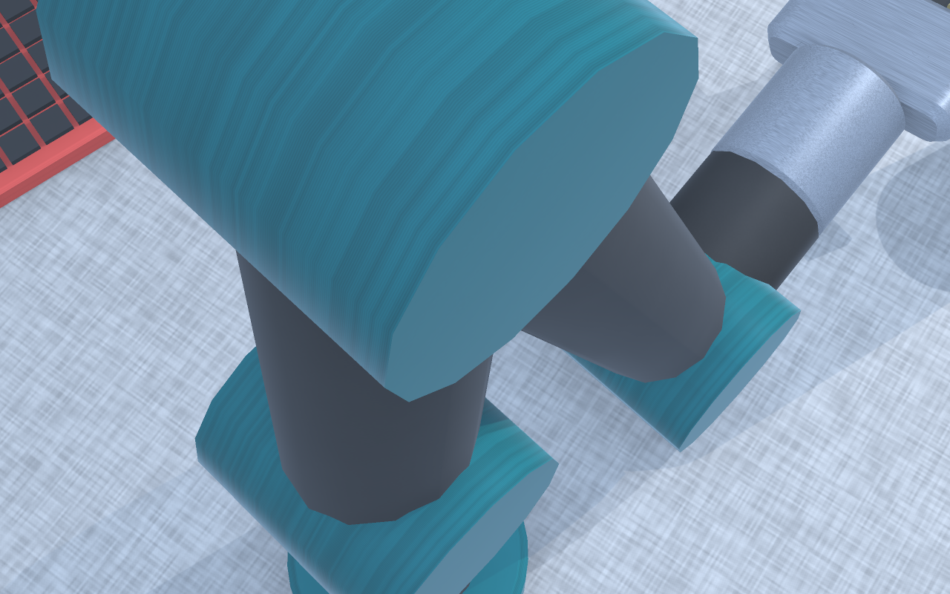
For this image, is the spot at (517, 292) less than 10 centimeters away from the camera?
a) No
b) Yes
a) No
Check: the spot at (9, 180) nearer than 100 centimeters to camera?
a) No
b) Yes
b) Yes
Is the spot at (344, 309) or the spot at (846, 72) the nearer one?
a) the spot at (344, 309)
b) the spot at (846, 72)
a) the spot at (344, 309)
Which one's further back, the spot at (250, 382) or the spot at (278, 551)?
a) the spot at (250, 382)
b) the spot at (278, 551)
b) the spot at (278, 551)
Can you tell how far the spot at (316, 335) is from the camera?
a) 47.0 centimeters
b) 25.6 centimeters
b) 25.6 centimeters
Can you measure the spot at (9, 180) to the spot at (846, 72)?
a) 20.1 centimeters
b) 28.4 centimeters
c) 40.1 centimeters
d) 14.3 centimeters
c) 40.1 centimeters
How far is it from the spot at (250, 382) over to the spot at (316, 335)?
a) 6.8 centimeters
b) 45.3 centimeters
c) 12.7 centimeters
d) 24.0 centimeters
c) 12.7 centimeters
